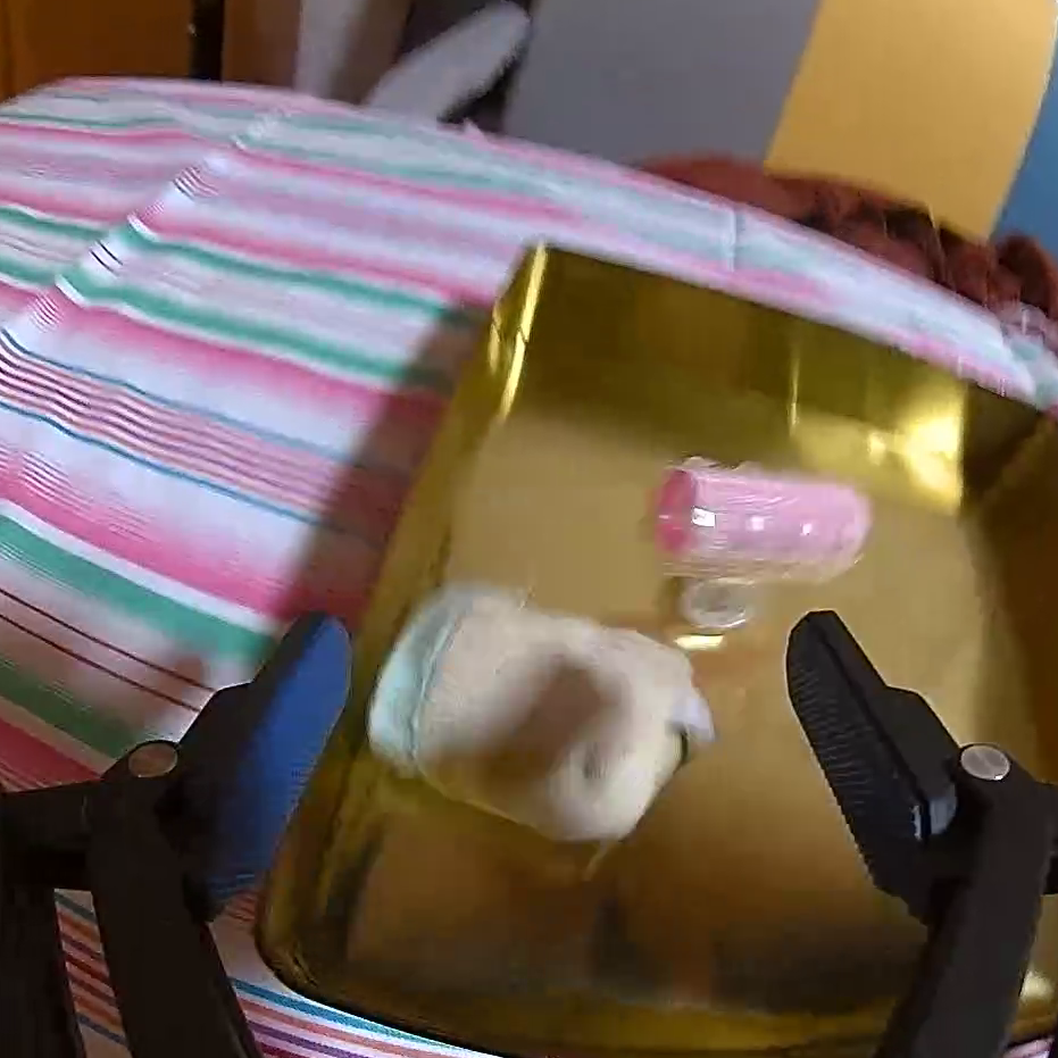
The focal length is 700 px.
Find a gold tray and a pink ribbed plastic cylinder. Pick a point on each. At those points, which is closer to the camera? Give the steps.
Gold tray: at (730, 938), depth ≈ 15.2 cm
Pink ribbed plastic cylinder: at (724, 523), depth ≈ 19.3 cm
Depths: 15.2 < 19.3
Closer to the camera: gold tray
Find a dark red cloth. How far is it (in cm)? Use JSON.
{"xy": [1014, 271], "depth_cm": 79.2}
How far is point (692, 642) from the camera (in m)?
0.222
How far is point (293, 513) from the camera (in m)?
0.223
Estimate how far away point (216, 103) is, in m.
0.439
